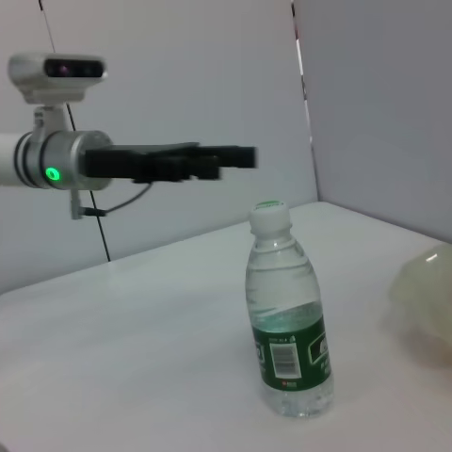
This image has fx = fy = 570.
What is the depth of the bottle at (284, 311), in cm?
46.8
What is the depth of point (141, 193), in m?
0.951
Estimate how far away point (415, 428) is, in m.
0.434
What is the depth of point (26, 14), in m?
0.836
